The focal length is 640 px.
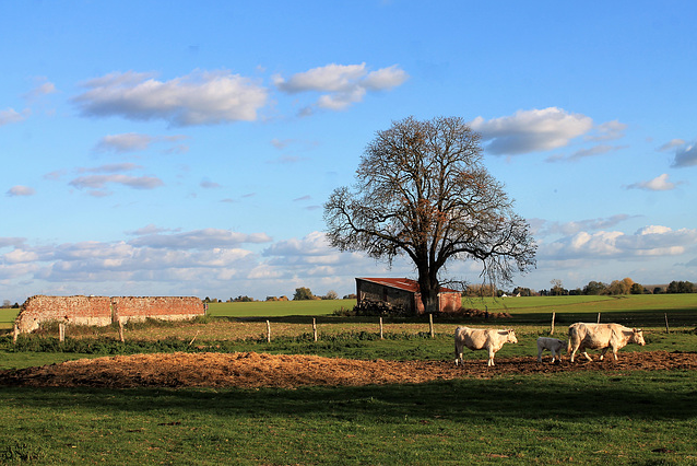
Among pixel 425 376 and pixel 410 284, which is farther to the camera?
pixel 410 284

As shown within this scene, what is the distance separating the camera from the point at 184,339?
38443 millimetres

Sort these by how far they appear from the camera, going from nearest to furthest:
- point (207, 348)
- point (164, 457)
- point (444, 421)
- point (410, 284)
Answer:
1. point (164, 457)
2. point (444, 421)
3. point (207, 348)
4. point (410, 284)

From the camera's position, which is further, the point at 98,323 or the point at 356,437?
the point at 98,323

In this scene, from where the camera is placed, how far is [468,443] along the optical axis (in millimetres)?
11659

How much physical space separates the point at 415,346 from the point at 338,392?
15482 mm

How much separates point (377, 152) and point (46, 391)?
43266 mm

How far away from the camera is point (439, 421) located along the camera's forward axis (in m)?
13.8

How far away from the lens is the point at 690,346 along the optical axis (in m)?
30.4

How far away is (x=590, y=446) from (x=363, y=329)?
3365cm

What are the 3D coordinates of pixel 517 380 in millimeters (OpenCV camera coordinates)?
(5107, 4447, 19269)

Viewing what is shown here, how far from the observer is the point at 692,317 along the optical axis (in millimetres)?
56318

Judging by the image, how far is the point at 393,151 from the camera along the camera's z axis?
58.4 meters

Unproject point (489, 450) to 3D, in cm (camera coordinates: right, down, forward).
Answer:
(249, 382, 1121)

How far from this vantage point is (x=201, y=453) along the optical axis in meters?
11.3

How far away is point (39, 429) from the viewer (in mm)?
13543

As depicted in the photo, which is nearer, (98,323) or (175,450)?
(175,450)

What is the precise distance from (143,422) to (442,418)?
6653 millimetres

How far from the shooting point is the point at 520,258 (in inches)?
2244

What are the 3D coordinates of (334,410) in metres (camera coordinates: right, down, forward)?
(-0.33, 4.25, 15.26)

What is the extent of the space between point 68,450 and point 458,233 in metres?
48.3

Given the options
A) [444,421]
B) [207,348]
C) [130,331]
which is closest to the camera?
[444,421]

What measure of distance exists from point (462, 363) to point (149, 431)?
13284 mm
